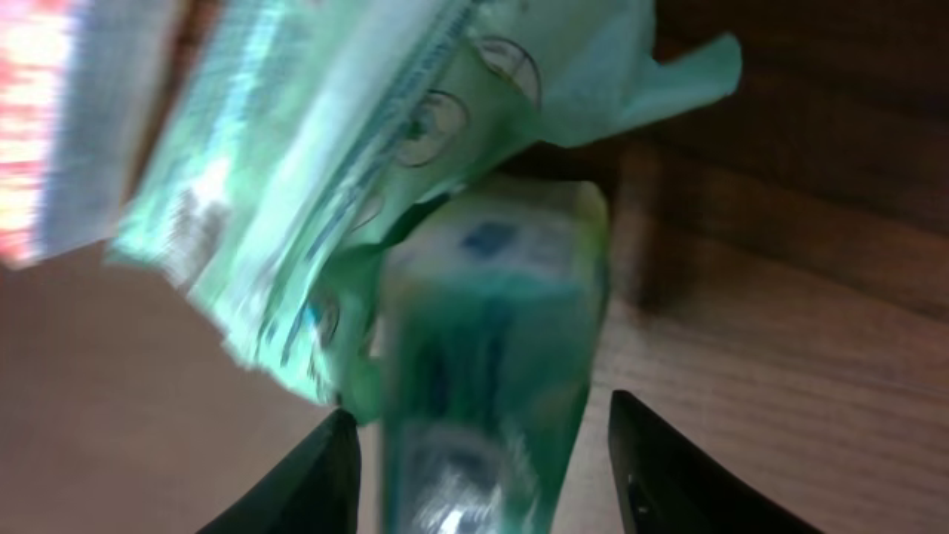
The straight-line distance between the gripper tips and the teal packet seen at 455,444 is 1.1 in.
